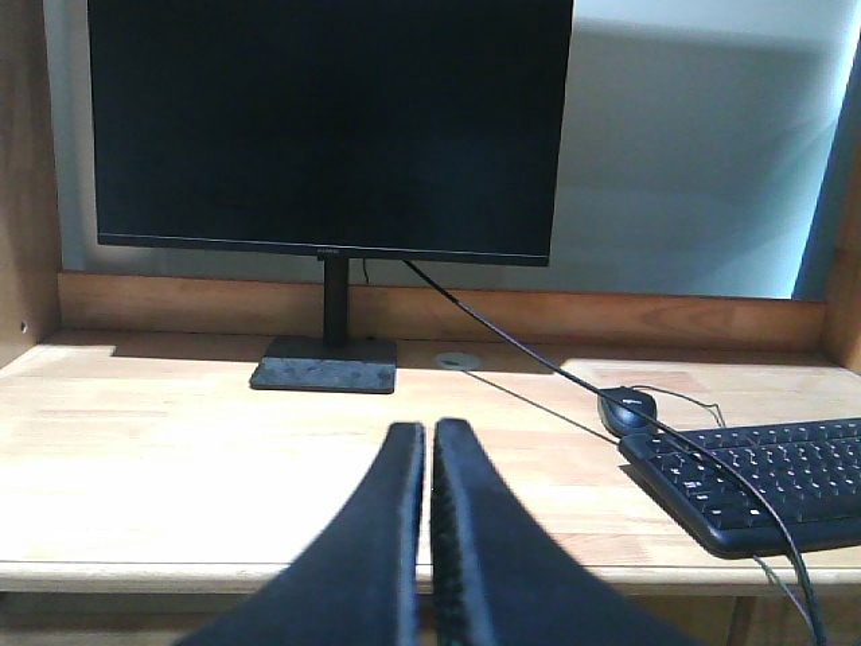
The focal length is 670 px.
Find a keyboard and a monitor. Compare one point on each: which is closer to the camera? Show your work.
Keyboard: at (760, 482), depth ≈ 59.1 cm
Monitor: at (330, 128), depth ≈ 76.3 cm
Compare the depths: 59.1 < 76.3
Closer to the camera: keyboard
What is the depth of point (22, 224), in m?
0.81
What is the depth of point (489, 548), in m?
0.08
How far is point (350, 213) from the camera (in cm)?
79.2
